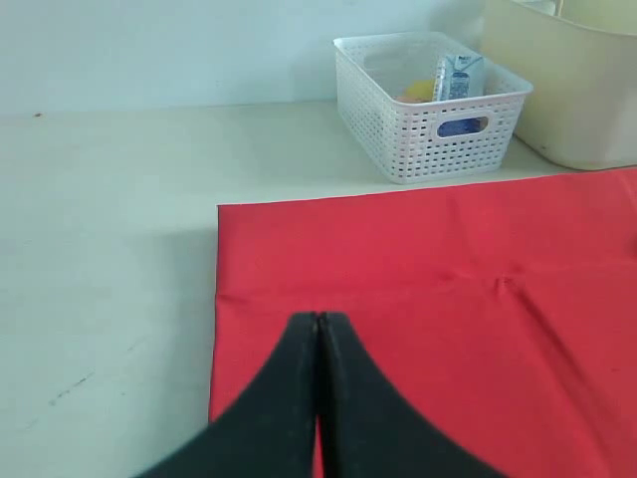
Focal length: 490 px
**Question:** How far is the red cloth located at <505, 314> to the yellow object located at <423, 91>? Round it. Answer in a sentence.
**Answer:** The segment joining the red cloth located at <505, 314> and the yellow object located at <423, 91> has a length of 31cm.

